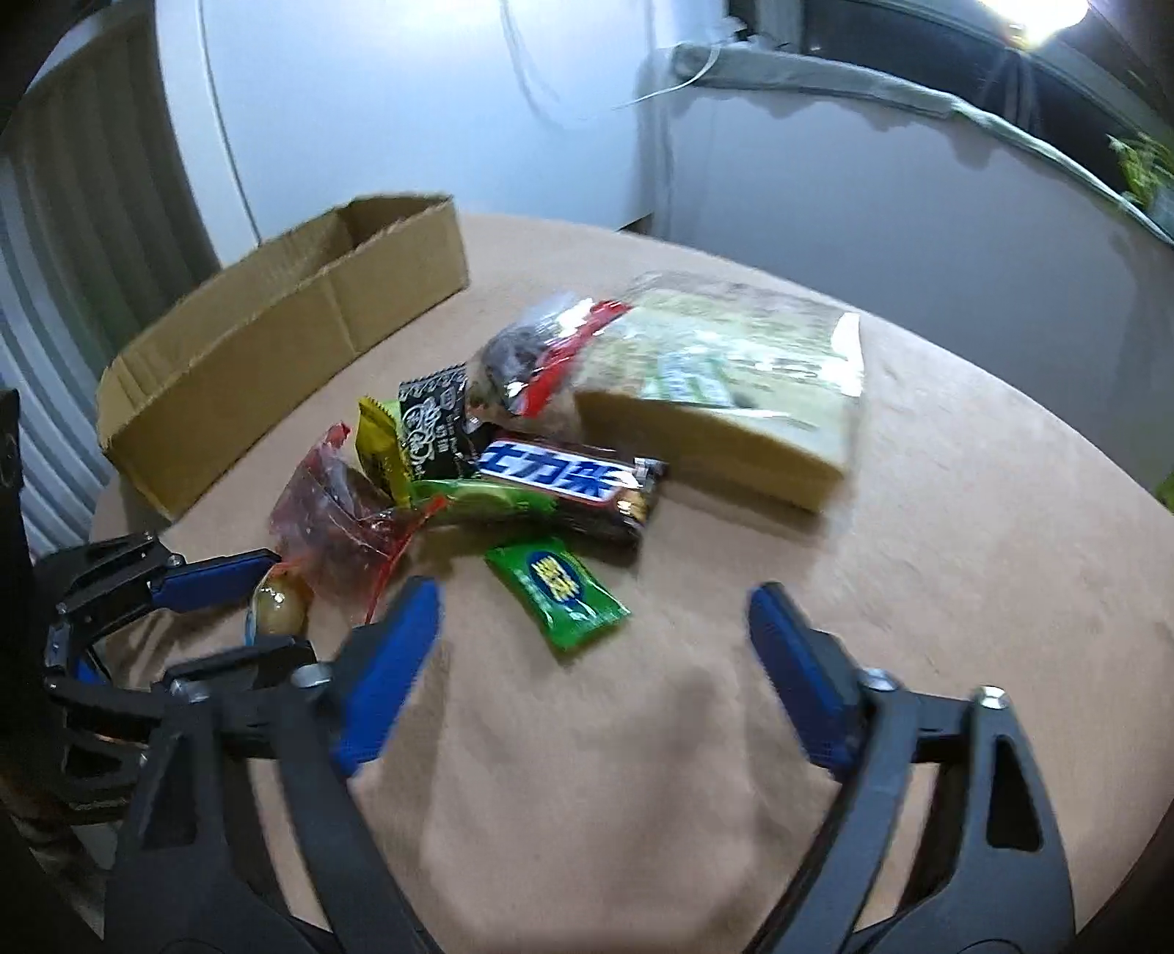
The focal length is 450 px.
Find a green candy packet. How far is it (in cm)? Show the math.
Position in the image: (569, 604)
Edges: (527, 607), (582, 564)
Size in pixels = √((582 − 527)² + (607 − 564)²) = 70 px
Physical size ≈ 2.2 cm
Depth = focal length × physical size ÷ size in pixels = 450 × 2.2 ÷ 70 = 14.1 cm
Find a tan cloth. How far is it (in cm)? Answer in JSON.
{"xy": [629, 796], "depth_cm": 9.6}
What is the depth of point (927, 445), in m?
0.17
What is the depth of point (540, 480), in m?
0.15
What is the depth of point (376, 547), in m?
0.13
